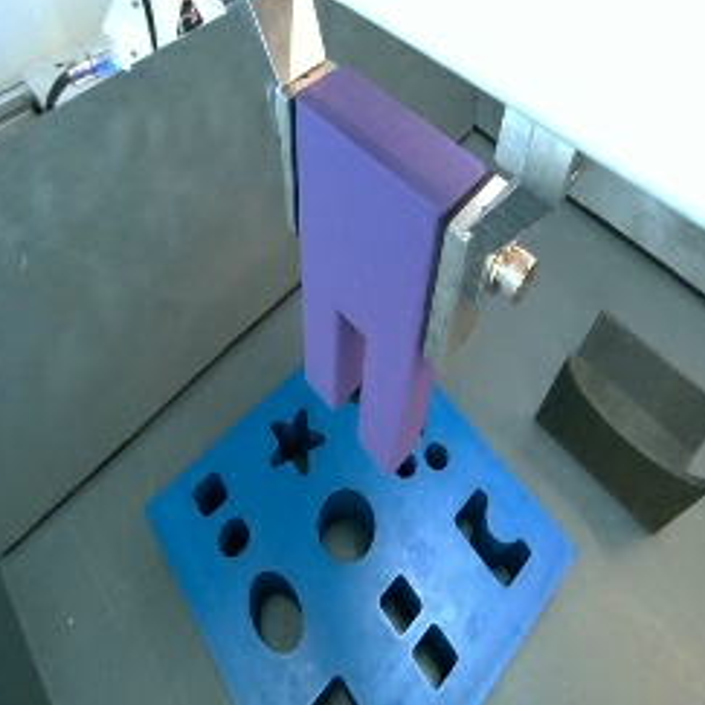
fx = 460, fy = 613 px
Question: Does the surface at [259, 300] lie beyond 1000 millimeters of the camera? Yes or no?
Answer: no

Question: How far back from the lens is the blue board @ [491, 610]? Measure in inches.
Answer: 12.1 inches

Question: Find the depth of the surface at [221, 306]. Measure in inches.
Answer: 17.6 inches

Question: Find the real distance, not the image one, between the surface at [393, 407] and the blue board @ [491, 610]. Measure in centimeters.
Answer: 20.2 centimeters

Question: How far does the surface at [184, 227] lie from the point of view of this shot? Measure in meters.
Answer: 0.423 meters

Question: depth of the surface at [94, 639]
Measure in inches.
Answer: 13.3 inches

